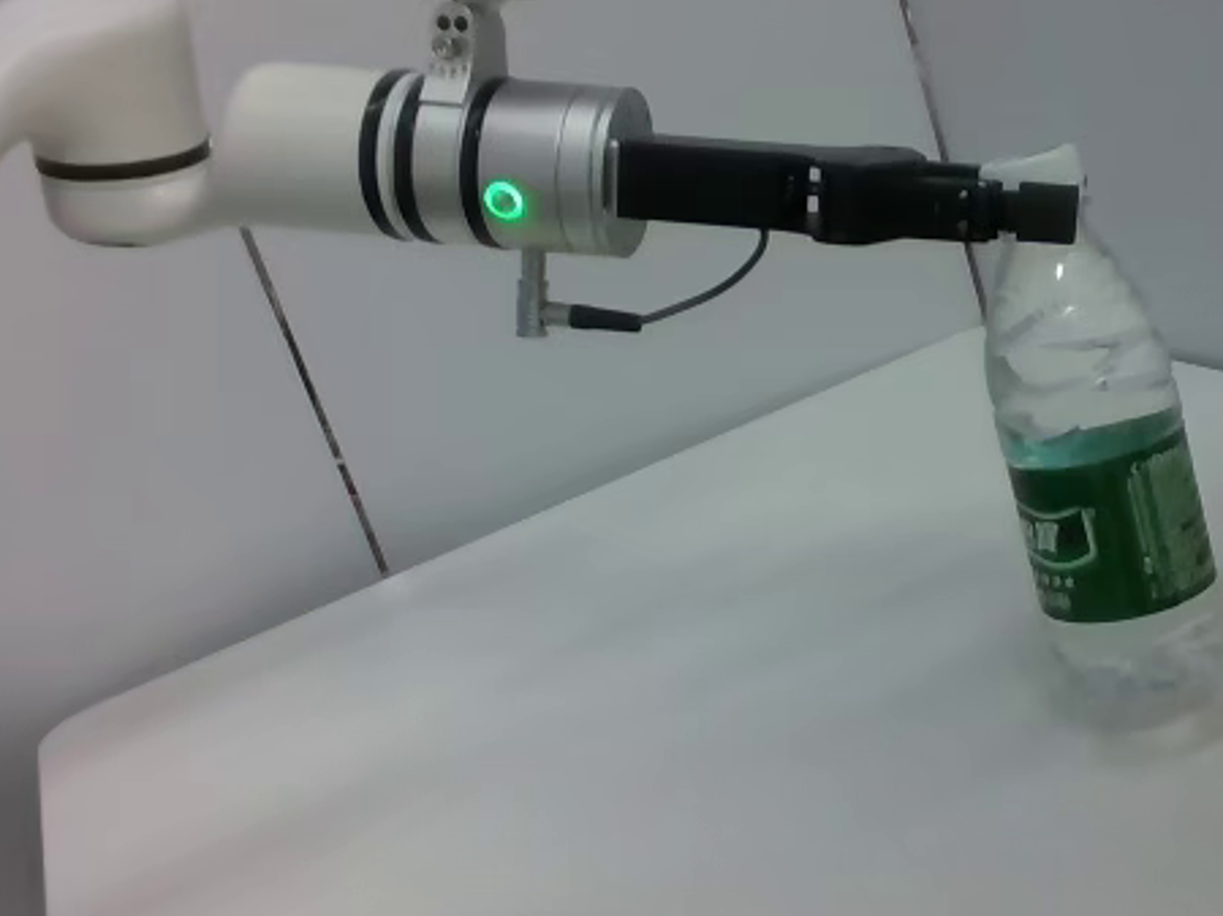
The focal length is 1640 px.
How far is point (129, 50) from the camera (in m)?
0.514
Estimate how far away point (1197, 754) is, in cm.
54.0
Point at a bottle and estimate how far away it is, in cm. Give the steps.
Pixel: (1083, 390)
Endpoints: (1013, 485), (1185, 445)
Size in the image = √((1185 - 1013)² + (485 - 445)²) = 177 px
Physical size ≈ 5.5 cm
Distance from the camera = focal length × physical size / size in the image = 1640 × 5.5 / 177 = 51.0 cm
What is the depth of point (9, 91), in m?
0.497
